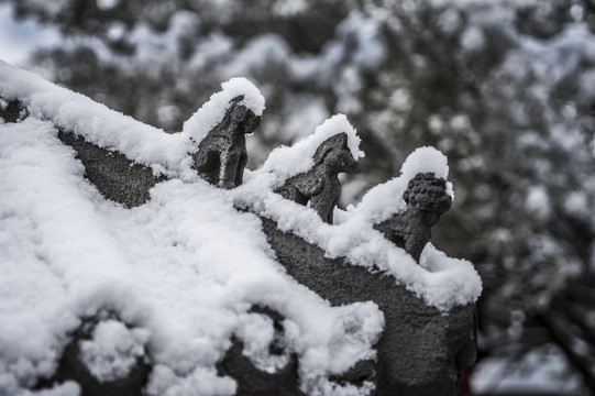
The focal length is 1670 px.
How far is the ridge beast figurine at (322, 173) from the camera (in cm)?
285.1
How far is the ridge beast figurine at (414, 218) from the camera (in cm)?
279.0
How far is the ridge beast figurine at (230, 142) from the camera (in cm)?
290.0
